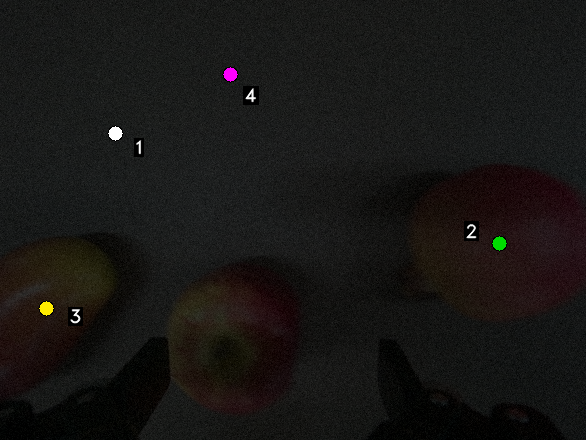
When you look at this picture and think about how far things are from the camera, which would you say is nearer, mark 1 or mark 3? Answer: mark 3
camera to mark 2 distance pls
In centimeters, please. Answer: about 14.3 centimeters
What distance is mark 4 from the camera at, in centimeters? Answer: about 21.8 centimeters
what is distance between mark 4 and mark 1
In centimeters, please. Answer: about 8.3 centimeters
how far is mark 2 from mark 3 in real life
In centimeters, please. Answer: about 22.3 centimeters
